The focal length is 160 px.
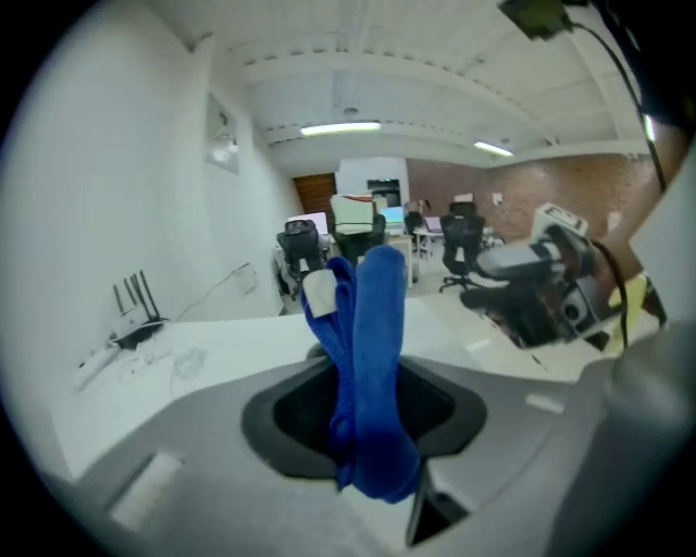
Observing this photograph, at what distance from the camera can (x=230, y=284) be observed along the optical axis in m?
0.967

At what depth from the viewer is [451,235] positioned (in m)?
1.646

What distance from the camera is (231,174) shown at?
1.007 m

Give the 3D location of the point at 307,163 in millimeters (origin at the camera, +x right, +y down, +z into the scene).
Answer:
(-1043, -2493, 3125)

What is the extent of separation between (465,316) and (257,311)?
6.562ft

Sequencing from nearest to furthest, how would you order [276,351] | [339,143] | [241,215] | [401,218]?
[276,351], [241,215], [401,218], [339,143]

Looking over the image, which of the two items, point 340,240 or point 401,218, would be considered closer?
point 340,240

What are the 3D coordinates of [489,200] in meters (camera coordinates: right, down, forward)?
(3.899, -2.184, 3.665)

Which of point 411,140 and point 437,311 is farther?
point 411,140

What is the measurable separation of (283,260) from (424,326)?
223.2 centimetres

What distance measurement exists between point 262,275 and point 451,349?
65.27 inches

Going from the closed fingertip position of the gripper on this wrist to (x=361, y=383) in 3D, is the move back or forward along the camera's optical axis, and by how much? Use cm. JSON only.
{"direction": "back", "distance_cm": 2.3}

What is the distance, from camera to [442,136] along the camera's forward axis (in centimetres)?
262.1

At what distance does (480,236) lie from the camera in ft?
4.774

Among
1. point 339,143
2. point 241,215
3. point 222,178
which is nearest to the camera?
point 222,178

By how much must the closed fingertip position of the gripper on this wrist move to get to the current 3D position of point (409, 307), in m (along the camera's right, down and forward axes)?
(0.145, 0.033, 0.327)

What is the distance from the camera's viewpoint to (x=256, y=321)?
0.438 metres

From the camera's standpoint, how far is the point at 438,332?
1.074 feet

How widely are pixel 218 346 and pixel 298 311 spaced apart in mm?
1689

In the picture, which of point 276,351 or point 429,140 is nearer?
point 276,351

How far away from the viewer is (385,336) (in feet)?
0.305

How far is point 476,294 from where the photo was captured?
16.7cm

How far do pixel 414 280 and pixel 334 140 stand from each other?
3.021 meters

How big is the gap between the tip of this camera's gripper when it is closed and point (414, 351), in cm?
22.8

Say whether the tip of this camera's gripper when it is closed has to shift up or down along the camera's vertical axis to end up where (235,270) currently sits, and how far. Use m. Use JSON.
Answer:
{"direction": "up", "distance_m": 0.098}

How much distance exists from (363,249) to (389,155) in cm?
296.1

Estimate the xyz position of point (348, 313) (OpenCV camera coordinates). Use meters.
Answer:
(-0.004, 0.024, 0.103)
